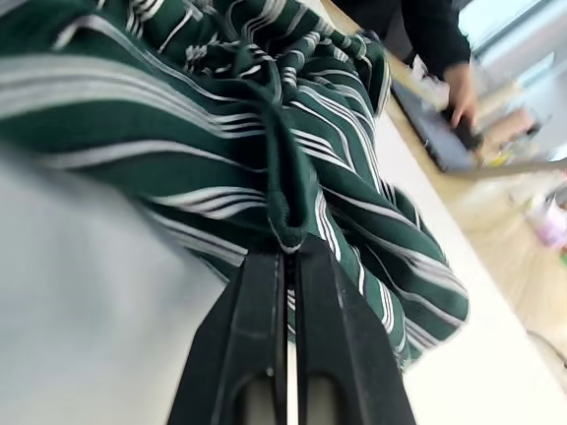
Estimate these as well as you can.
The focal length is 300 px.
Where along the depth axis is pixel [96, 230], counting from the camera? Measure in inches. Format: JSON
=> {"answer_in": 4.4}
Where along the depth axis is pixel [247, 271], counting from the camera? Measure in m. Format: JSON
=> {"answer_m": 0.073}
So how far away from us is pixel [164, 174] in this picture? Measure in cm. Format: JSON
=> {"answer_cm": 10.8}
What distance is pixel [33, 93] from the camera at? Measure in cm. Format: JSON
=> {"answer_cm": 9.9}
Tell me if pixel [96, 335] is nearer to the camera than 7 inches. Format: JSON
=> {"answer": true}
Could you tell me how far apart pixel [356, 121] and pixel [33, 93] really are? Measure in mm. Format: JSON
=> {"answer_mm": 142}
